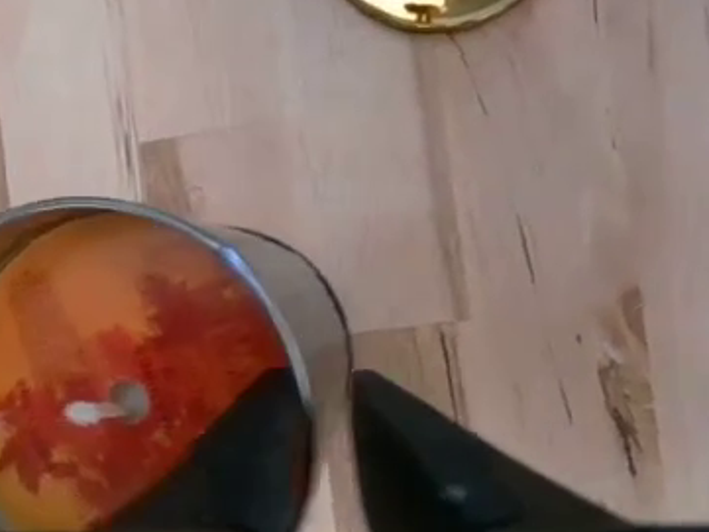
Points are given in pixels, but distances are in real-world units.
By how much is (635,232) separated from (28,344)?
151 mm

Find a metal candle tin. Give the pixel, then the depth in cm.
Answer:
[91, 372], 11.3 cm

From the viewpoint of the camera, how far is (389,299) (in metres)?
0.181

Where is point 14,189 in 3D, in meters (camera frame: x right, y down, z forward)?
(-0.105, -0.024, 0.186)

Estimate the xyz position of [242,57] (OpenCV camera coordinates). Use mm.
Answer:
(-33, -60, 183)

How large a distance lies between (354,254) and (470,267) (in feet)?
0.104

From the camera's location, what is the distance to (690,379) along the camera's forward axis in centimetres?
17.7

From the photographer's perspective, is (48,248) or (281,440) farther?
(48,248)

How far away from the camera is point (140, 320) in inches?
4.44

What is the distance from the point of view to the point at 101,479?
112 mm

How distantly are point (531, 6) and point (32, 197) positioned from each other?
0.154 meters

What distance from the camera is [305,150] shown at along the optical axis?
182mm

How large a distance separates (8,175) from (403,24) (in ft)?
0.413

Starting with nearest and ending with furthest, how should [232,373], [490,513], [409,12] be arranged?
[490,513] → [232,373] → [409,12]

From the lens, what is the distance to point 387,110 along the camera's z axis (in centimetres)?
18.1

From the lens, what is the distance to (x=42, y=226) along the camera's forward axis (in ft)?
0.361

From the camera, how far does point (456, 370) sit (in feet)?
0.589
